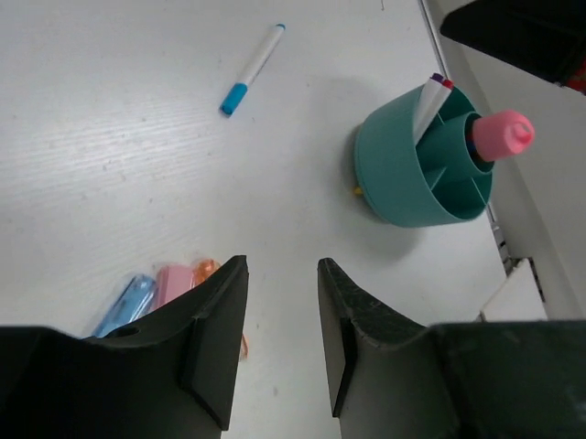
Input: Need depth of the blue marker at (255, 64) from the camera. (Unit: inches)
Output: 13.5
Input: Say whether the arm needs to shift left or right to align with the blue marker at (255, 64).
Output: left
